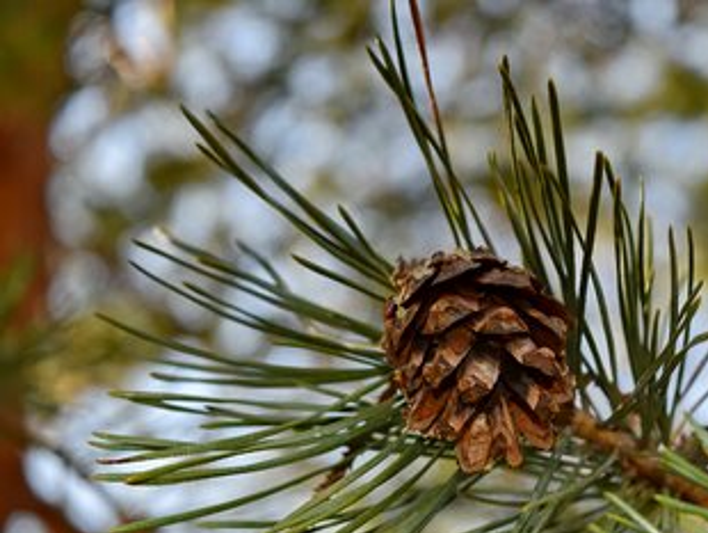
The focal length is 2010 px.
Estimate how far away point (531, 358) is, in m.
0.378
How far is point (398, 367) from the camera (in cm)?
38.7
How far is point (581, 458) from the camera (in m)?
0.414
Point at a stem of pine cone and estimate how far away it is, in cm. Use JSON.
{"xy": [702, 497], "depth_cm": 40.7}
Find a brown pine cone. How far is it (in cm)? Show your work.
Pixel: (478, 355)
Edges: (432, 257), (519, 463)
Apparent size = sqrt((519 - 432)^2 + (463 - 257)^2) = 224 px
Real size ≈ 4.2 cm
Distance from the camera = focal length * real size / apparent size = 2010 * 4.2 / 224 = 37.7 cm
